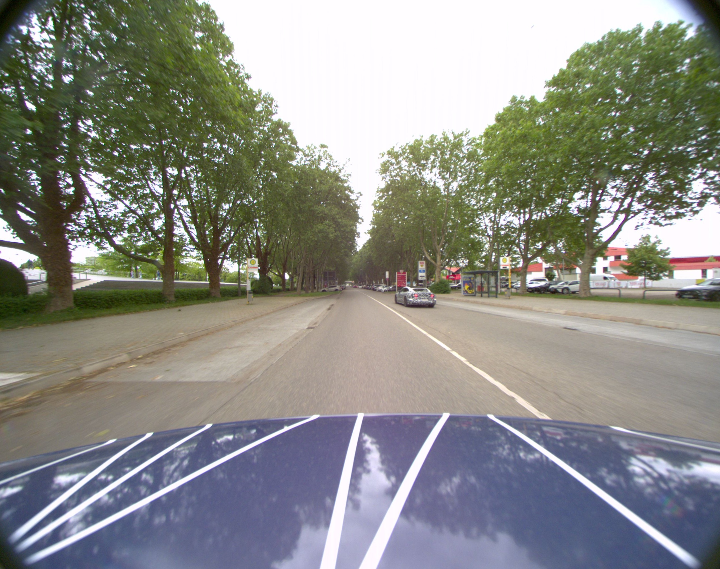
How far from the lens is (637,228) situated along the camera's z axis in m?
16.8

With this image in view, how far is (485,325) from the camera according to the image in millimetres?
9325

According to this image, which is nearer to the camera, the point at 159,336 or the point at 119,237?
the point at 159,336

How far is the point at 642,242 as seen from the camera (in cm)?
3397

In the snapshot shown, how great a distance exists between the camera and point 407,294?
16590 mm

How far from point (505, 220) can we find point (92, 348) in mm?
36383

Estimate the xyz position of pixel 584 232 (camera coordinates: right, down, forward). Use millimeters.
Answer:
(19913, -4887, 22630)

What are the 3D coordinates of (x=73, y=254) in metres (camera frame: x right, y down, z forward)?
(-13.25, -1.49, 11.63)

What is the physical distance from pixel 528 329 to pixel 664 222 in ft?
74.8

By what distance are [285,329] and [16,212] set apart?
12861 millimetres

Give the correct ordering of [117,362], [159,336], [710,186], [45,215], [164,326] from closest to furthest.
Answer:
1. [117,362]
2. [159,336]
3. [164,326]
4. [45,215]
5. [710,186]

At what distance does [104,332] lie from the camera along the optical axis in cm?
859

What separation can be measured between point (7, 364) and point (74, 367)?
5.03ft

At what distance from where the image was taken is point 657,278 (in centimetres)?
3390

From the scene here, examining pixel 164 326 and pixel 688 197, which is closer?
pixel 164 326

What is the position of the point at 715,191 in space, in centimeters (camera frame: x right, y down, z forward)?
(2536, -683, 1811)

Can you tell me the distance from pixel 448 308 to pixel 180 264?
28935mm

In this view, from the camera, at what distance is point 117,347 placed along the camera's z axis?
645 cm

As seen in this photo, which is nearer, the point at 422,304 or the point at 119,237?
the point at 422,304

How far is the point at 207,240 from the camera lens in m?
25.4

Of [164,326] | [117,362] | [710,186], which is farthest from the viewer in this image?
[710,186]

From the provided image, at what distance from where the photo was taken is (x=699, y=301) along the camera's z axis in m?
14.8

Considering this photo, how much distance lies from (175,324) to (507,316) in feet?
48.0
